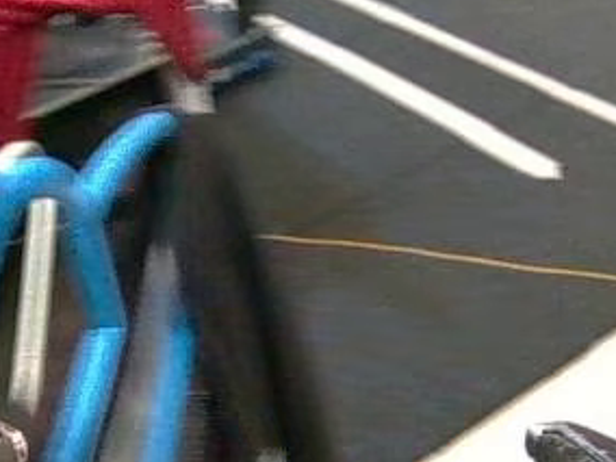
- what is distance of the point at (x=454, y=454) to the camera
Options: 39 inches | 68 inches
- 39 inches
- quick check: the point at (x=549, y=398) or the point at (x=599, y=458) closer to cam?
Options: the point at (x=549, y=398) | the point at (x=599, y=458)
- the point at (x=599, y=458)
- Could you work out the distance between the point at (x=599, y=458) and the point at (x=549, y=398)?
Options: 64 inches | 39 inches
- 39 inches
- What's the distance to the point at (x=506, y=398) from the camera position?
Options: 41 inches | 88 inches | 20 inches
- 41 inches
- The point at (x=506, y=398) to the point at (x=454, y=454), how far?
Options: 1 inch | 2 inches | 3 inches | 4 inches
- 4 inches
